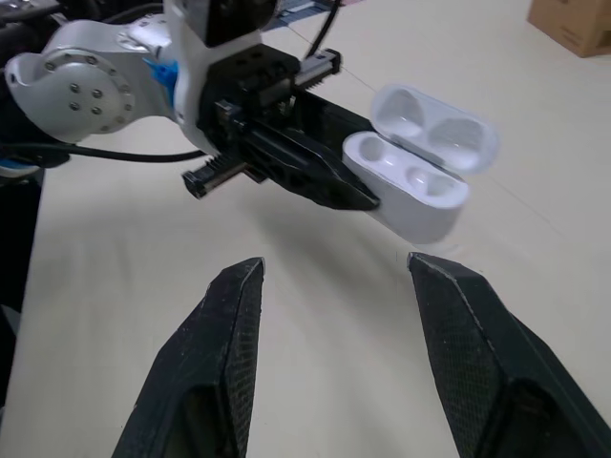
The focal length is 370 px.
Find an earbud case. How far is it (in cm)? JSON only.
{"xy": [427, 142], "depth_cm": 14.2}
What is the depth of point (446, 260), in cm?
9.5
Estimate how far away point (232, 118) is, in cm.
17.0
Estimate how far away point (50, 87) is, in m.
0.210
